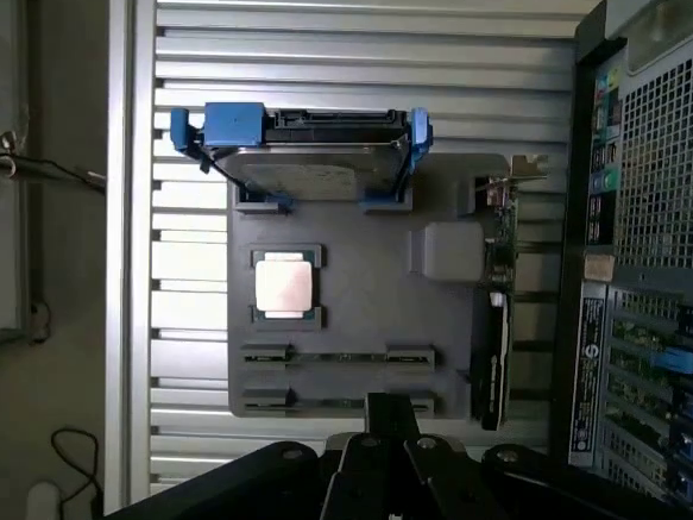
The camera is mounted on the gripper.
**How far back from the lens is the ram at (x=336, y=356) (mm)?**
363 millimetres

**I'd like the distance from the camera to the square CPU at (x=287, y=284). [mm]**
350 millimetres

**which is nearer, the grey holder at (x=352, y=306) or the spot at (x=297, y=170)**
the spot at (x=297, y=170)

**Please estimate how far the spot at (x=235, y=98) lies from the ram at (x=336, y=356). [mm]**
219 millimetres

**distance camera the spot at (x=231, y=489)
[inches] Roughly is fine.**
3 inches

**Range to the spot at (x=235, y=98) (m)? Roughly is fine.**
0.37 metres

